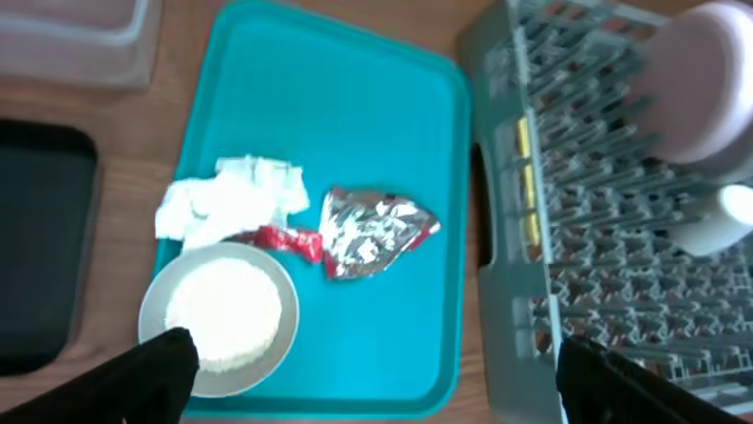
Taking the point where the gripper's fingers meet when closed as the origin, give the x, y, z location of the red wrapper in m along the camera axes, x right, y down, z forward.
(-0.085, -0.007, 0.276)
